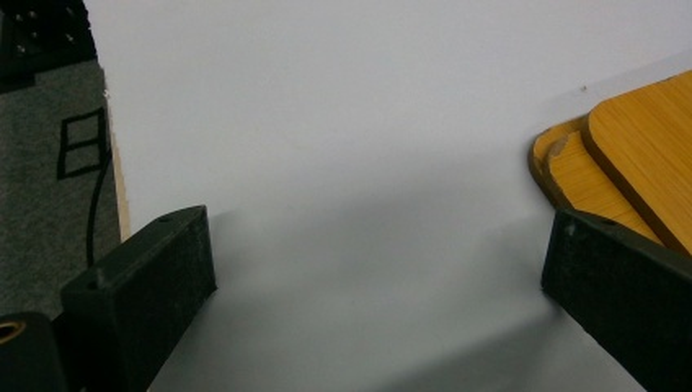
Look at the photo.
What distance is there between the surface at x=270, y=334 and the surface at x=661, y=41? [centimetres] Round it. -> 18
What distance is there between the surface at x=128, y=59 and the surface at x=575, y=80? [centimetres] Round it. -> 17
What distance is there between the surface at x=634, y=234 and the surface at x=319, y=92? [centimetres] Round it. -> 10
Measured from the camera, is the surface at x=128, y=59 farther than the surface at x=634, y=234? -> Yes.
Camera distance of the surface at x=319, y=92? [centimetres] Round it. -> 13
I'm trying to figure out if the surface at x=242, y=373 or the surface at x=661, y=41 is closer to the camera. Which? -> surface at x=242, y=373
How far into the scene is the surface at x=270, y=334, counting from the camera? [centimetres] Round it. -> 9
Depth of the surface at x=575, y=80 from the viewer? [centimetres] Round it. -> 13
